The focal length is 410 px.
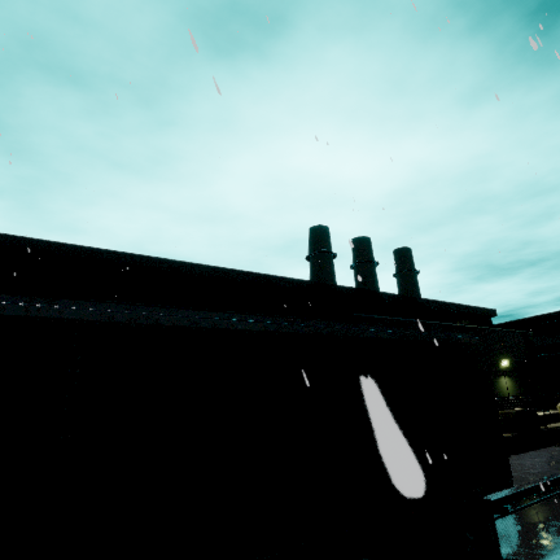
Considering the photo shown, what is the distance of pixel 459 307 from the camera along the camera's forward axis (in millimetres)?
37226

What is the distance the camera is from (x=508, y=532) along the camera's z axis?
9.34 metres

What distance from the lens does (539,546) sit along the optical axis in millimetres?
8311

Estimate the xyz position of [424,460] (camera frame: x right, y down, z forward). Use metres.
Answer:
(2.34, 2.85, 6.75)

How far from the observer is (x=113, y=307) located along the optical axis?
188 inches

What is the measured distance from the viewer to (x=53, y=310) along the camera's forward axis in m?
4.41

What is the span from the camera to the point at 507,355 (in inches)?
1016

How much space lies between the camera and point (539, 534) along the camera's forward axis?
897cm

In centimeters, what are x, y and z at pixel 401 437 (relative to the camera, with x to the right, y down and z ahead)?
(11, 13, 37)

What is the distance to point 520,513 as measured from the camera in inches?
418

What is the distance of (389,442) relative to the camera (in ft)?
1.20
